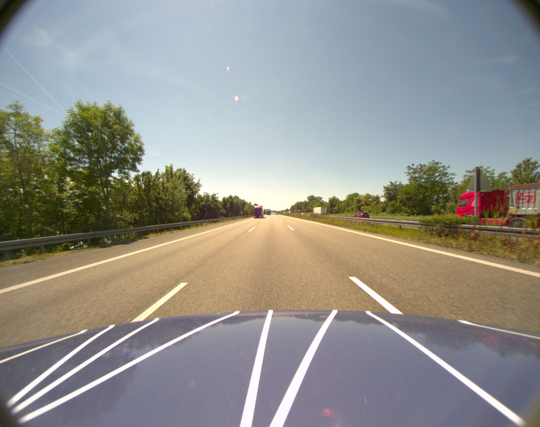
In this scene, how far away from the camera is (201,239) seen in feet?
41.4

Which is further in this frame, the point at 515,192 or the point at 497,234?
the point at 515,192

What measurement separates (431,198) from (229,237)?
4538cm

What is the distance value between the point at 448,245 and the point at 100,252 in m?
15.5

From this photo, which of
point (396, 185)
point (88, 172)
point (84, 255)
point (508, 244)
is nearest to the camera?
point (508, 244)

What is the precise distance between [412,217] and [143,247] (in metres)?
42.2

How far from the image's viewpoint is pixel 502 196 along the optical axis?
16.6 meters

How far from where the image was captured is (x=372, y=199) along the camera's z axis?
210ft

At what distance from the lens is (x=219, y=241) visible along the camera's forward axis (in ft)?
37.5

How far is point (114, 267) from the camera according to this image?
6409 millimetres

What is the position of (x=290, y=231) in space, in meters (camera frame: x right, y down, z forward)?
(1.60, 1.32, 15.85)

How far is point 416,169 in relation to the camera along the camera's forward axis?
42861 millimetres

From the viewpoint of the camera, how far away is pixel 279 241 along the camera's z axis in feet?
35.6

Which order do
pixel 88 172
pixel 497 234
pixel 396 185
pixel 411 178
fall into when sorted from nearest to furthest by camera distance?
pixel 497 234
pixel 88 172
pixel 411 178
pixel 396 185

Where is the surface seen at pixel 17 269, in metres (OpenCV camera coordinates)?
(-8.53, 1.82, 6.37)

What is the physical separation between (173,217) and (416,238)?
24206 millimetres

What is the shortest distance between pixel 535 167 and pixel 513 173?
8.08 feet

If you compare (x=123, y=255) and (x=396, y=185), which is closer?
(x=123, y=255)

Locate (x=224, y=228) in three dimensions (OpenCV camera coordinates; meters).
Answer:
(-5.26, 1.44, 21.41)

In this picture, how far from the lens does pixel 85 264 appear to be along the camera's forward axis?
6885 millimetres

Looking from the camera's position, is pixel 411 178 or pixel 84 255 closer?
pixel 84 255

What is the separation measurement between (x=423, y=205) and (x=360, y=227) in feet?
118

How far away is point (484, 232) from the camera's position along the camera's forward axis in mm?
6751
